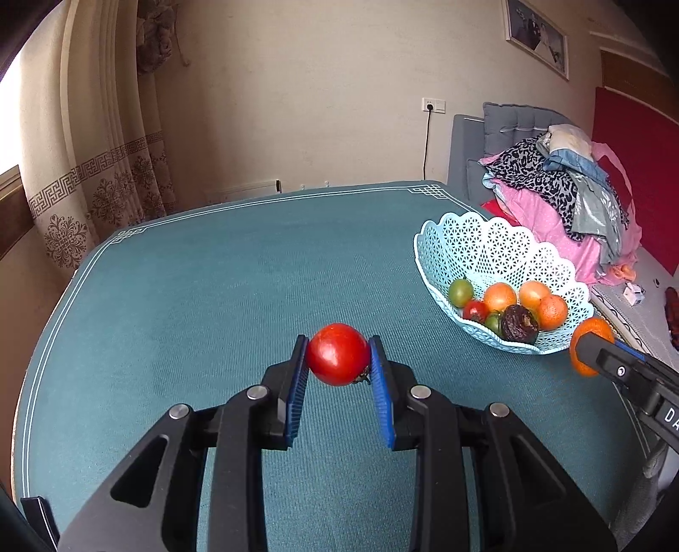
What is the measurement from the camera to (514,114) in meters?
1.160

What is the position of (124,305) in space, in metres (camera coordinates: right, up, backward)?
(-0.275, -0.035, -0.256)

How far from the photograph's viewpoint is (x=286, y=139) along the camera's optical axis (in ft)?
4.037

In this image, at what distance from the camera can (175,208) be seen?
4.140 ft

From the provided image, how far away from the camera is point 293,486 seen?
0.137 meters

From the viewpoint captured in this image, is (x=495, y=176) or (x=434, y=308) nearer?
(x=434, y=308)

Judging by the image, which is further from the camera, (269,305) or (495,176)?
(495,176)

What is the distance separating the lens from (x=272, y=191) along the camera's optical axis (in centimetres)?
137.4

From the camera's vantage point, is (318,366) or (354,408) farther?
(354,408)

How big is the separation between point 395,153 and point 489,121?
67.7 centimetres

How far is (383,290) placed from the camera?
28.7cm

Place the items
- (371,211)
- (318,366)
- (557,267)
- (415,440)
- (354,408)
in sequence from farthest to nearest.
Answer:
(371,211) > (557,267) > (354,408) > (318,366) > (415,440)

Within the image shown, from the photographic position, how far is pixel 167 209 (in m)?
1.140

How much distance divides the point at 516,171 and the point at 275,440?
1.692 m

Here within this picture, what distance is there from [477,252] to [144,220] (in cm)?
112.9

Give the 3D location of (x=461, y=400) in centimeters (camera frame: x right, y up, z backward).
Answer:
(10.5, -10.1, -18.3)

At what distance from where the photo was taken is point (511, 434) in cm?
5.3

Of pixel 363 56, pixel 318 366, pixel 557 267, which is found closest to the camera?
pixel 318 366

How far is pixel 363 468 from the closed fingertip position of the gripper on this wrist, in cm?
10.2

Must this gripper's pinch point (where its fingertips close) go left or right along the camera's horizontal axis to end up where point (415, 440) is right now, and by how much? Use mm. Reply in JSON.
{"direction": "right", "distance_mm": 24}

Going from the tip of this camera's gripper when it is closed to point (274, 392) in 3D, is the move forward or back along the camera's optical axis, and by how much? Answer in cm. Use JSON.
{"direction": "back", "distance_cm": 4.7}

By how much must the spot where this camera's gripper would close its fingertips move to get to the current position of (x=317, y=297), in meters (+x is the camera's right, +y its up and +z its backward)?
(-0.020, 0.015, -0.150)

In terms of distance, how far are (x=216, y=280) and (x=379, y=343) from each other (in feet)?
0.826

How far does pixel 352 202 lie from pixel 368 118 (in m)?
1.111

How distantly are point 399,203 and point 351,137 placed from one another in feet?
3.516

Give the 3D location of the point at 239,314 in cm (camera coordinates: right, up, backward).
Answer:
(-10.1, -3.7, -25.9)

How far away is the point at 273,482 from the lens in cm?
13.8
